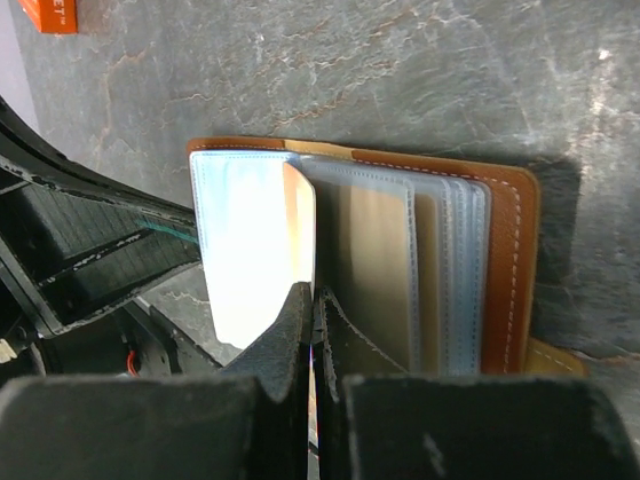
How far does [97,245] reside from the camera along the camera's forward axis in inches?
7.54

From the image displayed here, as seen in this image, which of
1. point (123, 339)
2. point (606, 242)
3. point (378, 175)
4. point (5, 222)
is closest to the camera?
point (606, 242)

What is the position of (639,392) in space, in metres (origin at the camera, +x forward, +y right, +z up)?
(0.099, 0.071, -0.034)

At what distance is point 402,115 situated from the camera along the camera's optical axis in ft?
0.423

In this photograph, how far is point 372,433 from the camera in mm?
32

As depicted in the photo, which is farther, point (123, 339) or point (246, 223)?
point (123, 339)

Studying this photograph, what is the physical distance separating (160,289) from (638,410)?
299 millimetres

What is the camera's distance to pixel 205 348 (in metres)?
0.294

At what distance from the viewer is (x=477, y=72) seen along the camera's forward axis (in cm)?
10.9

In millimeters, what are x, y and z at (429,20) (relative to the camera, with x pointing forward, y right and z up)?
(115, 28, 56)

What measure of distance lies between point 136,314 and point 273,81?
0.271 metres

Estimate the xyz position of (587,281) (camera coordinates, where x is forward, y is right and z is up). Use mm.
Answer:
(102, 61, -9)

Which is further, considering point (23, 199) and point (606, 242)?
point (23, 199)

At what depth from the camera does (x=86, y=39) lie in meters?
0.315

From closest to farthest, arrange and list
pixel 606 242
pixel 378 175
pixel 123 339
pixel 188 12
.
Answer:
pixel 606 242
pixel 378 175
pixel 188 12
pixel 123 339

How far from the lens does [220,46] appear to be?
0.190 metres

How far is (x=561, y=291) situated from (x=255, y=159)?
115 millimetres

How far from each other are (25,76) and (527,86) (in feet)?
1.884

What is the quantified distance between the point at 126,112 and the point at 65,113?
6.41 inches

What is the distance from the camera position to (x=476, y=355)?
0.118 m

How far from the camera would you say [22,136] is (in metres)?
0.186

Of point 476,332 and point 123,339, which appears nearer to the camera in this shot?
point 476,332
